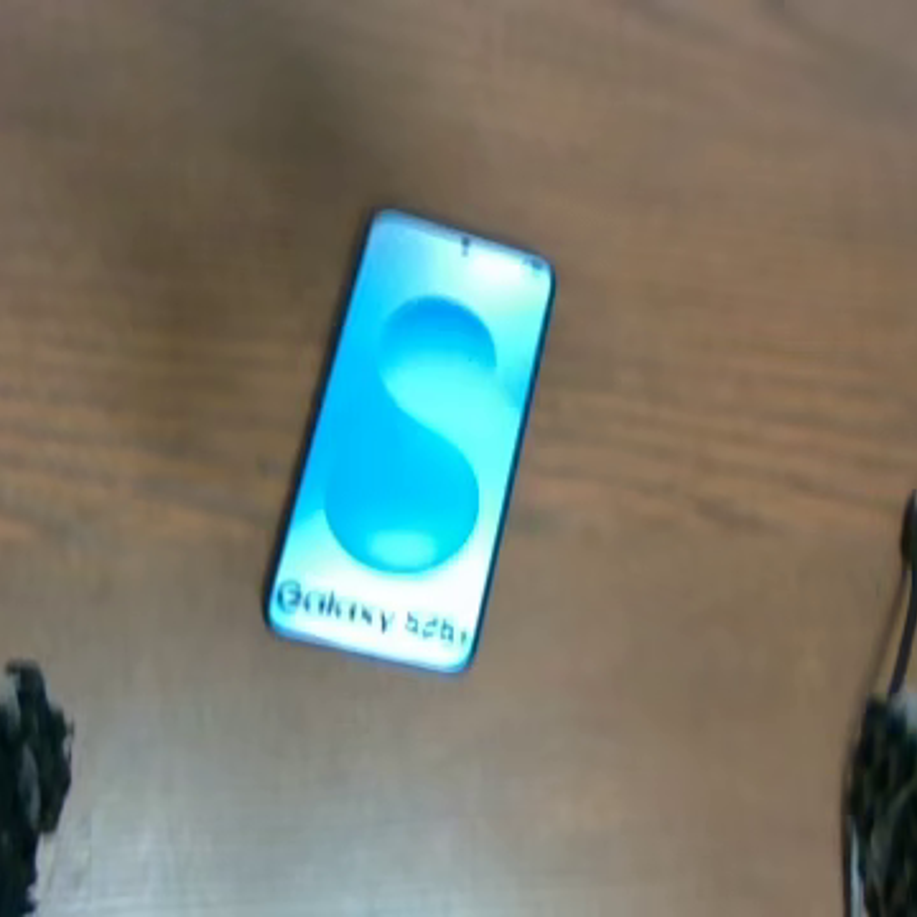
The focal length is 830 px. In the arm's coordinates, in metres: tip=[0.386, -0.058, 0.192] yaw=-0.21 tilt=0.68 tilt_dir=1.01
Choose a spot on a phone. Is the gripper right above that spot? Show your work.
Phone: pixel (388, 548)
Going straight down, the gripper lands at: (307, 651)
Gap right in the picture ≈ 0.025 m
Gap up in the picture ≈ 0.035 m
Picture right, in the arm's axes = (cos(yaw), sin(yaw)) = (cos(-0.21), sin(-0.21)) = (0.978, -0.208)
Picture up, in the arm's axes = (-sin(yaw), cos(yaw)) = (0.208, 0.978)
Move = gap right × picture right + gap up × picture up = 0.025 × (0.978, -0.208) + 0.035 × (0.208, 0.978) = (0.032, 0.029) m
New position = tip + move = (0.386, -0.058) + (0.032, 0.029) = (0.418, -0.029) m
Distance to move = √(0.032² + 0.029²) = 0.043 m
Lined up (within 0.02 m)? 0.043 ≥ 0.02, so no
